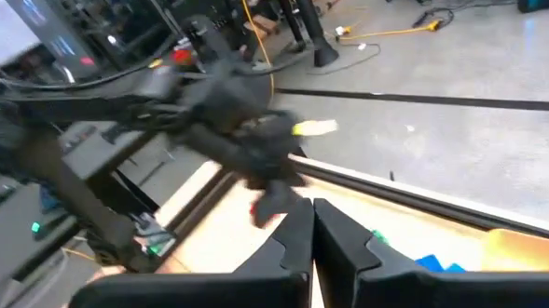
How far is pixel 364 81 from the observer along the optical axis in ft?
8.358

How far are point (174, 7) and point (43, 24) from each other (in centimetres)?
128.6

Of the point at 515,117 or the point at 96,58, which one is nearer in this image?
the point at 96,58

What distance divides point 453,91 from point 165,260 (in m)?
2.032

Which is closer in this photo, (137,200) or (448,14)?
(137,200)

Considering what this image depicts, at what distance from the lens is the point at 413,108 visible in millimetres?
2033

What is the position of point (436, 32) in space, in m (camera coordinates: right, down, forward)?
(1.427, -1.074, 2.613)

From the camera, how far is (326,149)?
211.8 centimetres

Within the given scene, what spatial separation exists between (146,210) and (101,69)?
0.472m

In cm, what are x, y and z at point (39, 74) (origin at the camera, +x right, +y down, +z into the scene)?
(-218.5, -73.7, 290.3)

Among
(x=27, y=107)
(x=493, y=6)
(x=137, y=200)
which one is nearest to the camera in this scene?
(x=27, y=107)

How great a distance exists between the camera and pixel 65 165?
499mm

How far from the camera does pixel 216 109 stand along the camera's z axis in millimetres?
333

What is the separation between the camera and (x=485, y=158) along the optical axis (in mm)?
1505

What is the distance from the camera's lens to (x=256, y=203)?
0.368 meters

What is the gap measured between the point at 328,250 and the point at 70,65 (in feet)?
4.152

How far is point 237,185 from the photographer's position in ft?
2.576

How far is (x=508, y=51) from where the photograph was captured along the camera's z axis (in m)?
2.019

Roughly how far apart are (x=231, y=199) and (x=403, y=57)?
7.735 ft

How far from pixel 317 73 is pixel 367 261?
3.096m

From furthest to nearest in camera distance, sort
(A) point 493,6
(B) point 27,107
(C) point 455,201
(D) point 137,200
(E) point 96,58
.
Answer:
(A) point 493,6 > (D) point 137,200 > (E) point 96,58 > (C) point 455,201 > (B) point 27,107

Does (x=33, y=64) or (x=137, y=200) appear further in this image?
(x=33, y=64)

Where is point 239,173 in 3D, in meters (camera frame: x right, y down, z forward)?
(-0.045, 0.025, 0.389)
